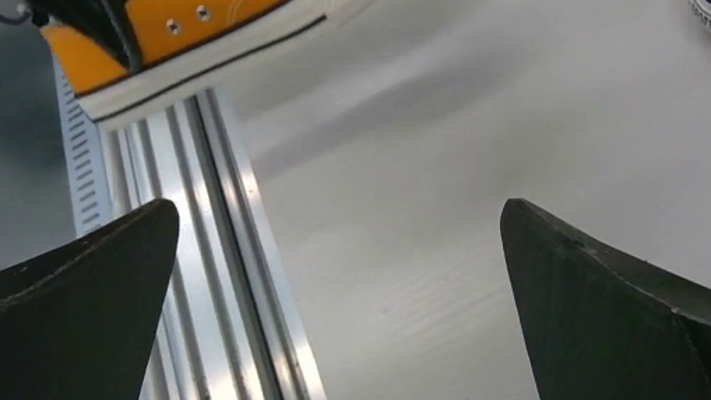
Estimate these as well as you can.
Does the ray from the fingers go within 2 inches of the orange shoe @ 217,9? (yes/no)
no

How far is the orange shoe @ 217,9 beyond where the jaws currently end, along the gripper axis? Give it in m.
0.16 metres

